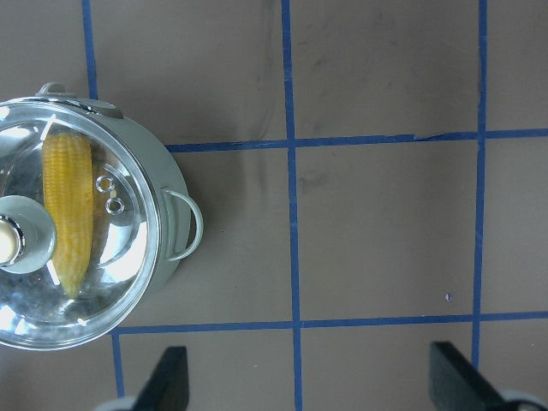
what depth is the spot at pixel (238, 372) at
Answer: Around 0.539 meters.
the depth at the spot at pixel (98, 259)?
Answer: Around 0.431 meters.
What is the distance between the camera and the spot at pixel (250, 67)?
Answer: Around 0.486 meters.
How far is the spot at pixel (118, 396) from where the picture was taken?
Answer: Around 0.545 meters.
Where along the depth axis is the spot at pixel (244, 283), counting from the camera?
Answer: Around 0.523 meters.
depth from camera for the spot at pixel (415, 217)
Answer: Around 0.509 meters.
What's the as-the-crow-flies distance from the spot at pixel (250, 67) to the spot at pixel (244, 283)?
Answer: Around 0.276 meters.
Report the depth value at the spot at pixel (219, 33).
Answer: Around 0.481 meters.
